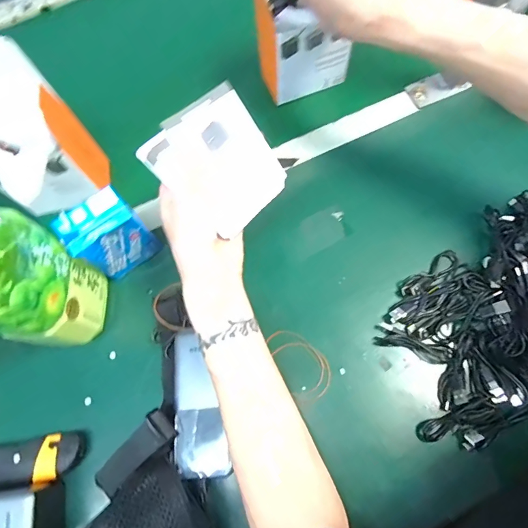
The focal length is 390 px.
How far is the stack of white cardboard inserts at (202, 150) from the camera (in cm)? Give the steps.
Edge pixels: (173, 114), (265, 207)
Real size ≈ 11.6 cm
Apparent size = √((265 - 173)² + (207 - 114)²) = 131 px
Depth = focal length · real size / apparent size = 390 · 11.6 / 131 = 34.5 cm
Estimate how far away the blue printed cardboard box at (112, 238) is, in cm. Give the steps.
Edge pixels: (79, 204), (132, 269)
Real size ≈ 8.8 cm
Apparent size = √((132 - 79)² + (269 - 204)²) = 84 px
Depth = focal length · real size / apparent size = 390 · 8.8 / 84 = 40.9 cm
